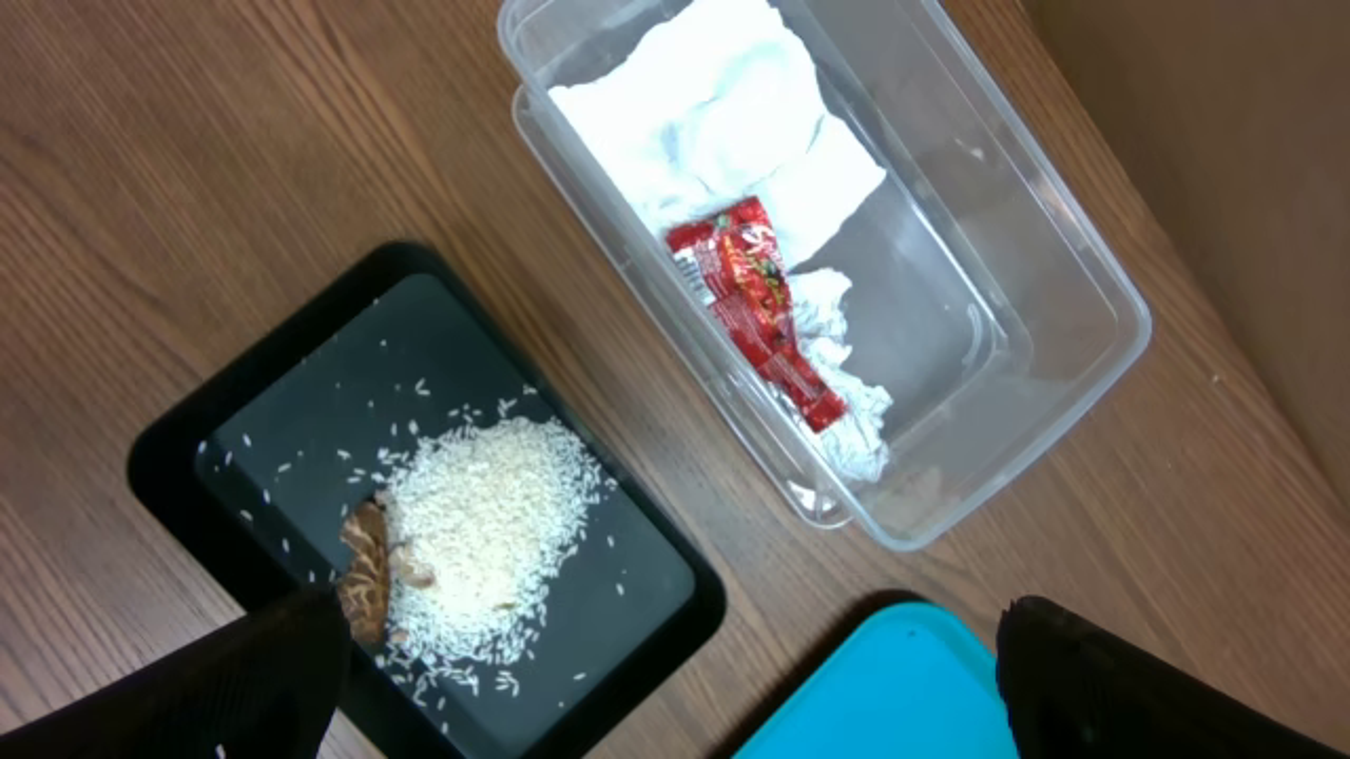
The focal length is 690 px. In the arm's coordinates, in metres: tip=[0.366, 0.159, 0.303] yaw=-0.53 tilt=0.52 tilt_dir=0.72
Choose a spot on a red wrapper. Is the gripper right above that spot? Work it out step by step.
Red wrapper: at (724, 249)
Going straight down, the gripper lands at: (580, 460)
Offset right in the image ≈ 0.075 m
Offset up in the image ≈ 0.118 m
Image right, in the arm's axes = (cos(yaw), sin(yaw)) = (cos(-0.53), sin(-0.53)) = (0.863, -0.506)
Image up, in the arm's axes = (-sin(yaw), cos(yaw)) = (0.506, 0.863)
Move = offset right × image right + offset up × image up = 0.075 × (0.863, -0.506) + 0.118 × (0.506, 0.863) = (0.124, 0.064) m
Goal = tip + move = (0.366, 0.159) + (0.124, 0.064) = (0.490, 0.223) m
Length of the move = √(0.124² + 0.064²) = 0.140 m
Lined up (within 0.02 m)? 0.140 ≥ 0.02, so no
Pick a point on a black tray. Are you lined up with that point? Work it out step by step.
Black tray: at (395, 327)
Going straight down, the gripper lands at: (580, 460)
Offset right in the image ≈ -0.104 m
Offset up in the image ≈ 0.073 m
Image right, in the arm's axes = (cos(yaw), sin(yaw)) = (cos(-0.53), sin(-0.53)) = (0.863, -0.506)
Image up, in the arm's axes = (-sin(yaw), cos(yaw)) = (0.506, 0.863)
Move = offset right × image right + offset up × image up = -0.104 × (0.863, -0.506) + 0.073 × (0.506, 0.863) = (-0.053, 0.116) m
Goal = tip + move = (0.366, 0.159) + (-0.053, 0.116) = (0.313, 0.275) m
Length of the move = √((-0.053)² + 0.116²) = 0.128 m
Lined up (within 0.02 m)? 0.128 ≥ 0.02, so no
